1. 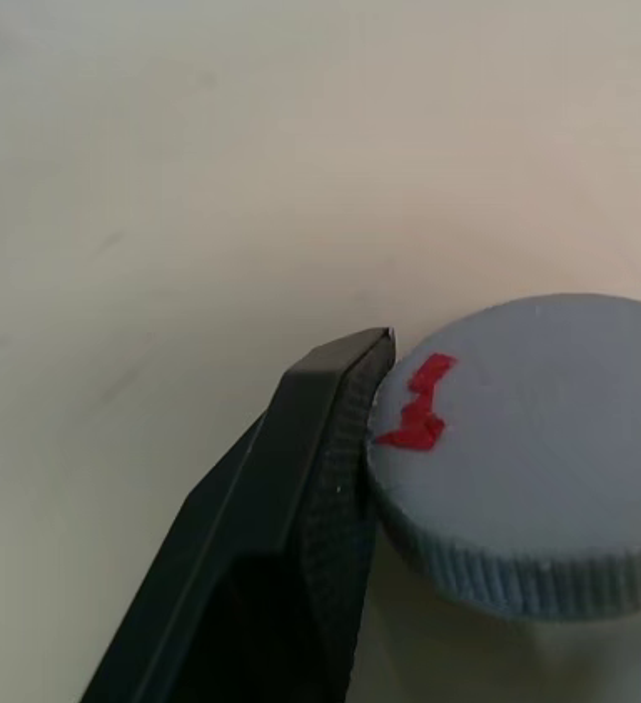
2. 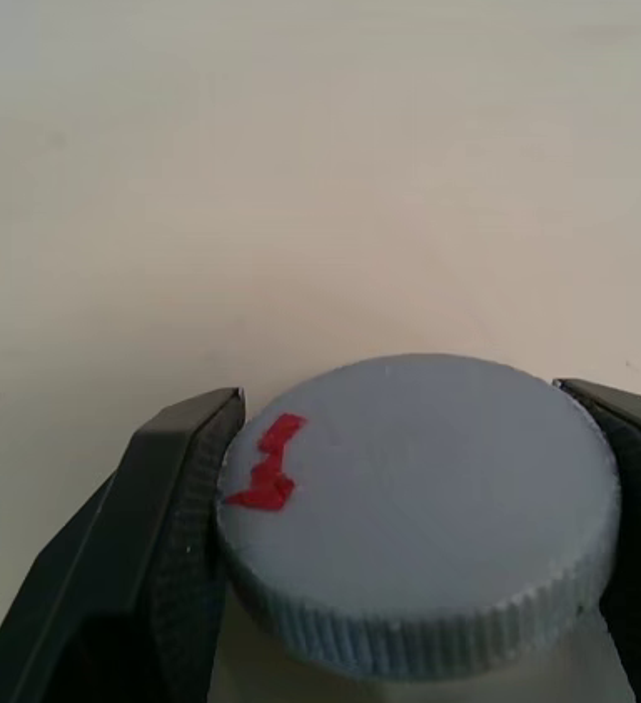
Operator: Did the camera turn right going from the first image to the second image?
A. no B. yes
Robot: B.
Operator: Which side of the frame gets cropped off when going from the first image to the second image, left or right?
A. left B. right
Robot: A.
